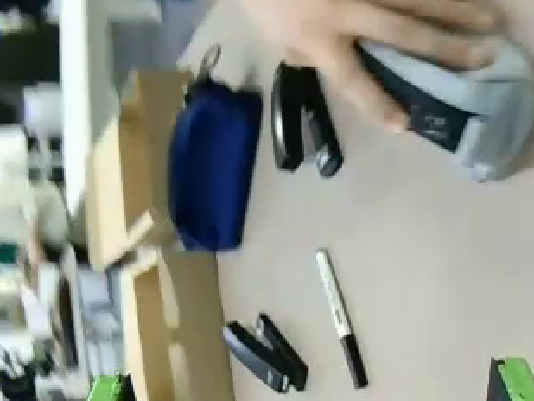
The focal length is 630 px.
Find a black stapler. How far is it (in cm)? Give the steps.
Position in the image: (298, 92)
Edge pixels: (271, 124), (331, 118)
Apparent span = √((331 − 271)² + (124 − 118)²) = 60 px
True span ≈ 5.9 cm
Depth = focal length × true span / apparent span = 630 × 5.9 / 60 = 62.0 cm
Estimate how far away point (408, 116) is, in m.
0.382
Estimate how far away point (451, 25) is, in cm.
38.2
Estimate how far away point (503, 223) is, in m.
0.397
